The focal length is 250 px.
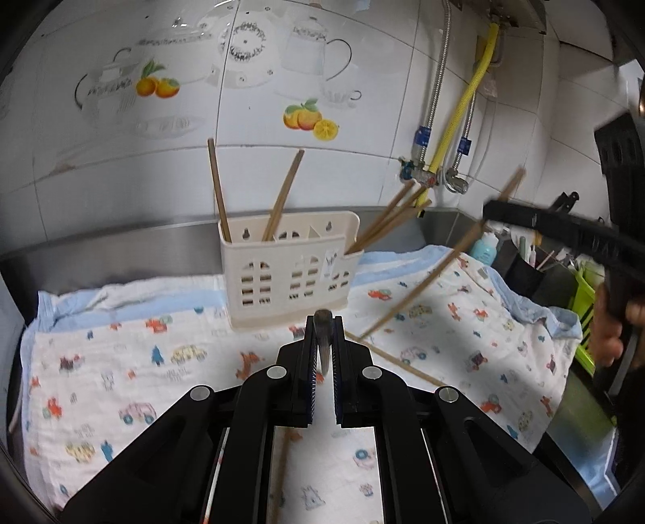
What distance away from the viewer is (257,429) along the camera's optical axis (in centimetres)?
5.2

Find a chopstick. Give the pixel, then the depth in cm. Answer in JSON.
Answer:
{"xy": [324, 340], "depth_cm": 11.0}

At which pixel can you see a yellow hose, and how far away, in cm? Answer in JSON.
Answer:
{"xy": [459, 109], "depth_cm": 39.1}

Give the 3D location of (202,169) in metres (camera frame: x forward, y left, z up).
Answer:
(0.316, 0.181, 0.135)

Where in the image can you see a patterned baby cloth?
(121, 362)

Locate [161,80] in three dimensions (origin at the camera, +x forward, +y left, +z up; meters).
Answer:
(0.208, 0.218, 0.241)

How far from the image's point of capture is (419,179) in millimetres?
456

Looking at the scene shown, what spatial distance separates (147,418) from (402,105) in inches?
24.92

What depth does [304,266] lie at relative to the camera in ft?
0.998

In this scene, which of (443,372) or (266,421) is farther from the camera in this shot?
(443,372)

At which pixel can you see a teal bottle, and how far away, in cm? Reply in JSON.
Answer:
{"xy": [485, 248], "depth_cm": 53.1}

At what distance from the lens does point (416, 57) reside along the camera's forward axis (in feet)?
1.127

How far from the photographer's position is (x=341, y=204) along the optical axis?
473mm

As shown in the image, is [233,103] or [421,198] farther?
[421,198]

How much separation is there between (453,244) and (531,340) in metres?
0.376

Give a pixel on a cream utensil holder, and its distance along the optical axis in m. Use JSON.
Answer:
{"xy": [288, 272], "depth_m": 0.298}

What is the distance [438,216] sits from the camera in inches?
23.87

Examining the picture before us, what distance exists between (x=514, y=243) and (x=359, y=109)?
1.655 feet

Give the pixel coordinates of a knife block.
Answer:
[555, 283]

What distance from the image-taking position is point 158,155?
0.269 metres

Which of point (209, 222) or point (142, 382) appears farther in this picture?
point (209, 222)

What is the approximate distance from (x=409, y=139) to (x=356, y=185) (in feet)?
0.522

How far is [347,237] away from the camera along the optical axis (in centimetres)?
38.3
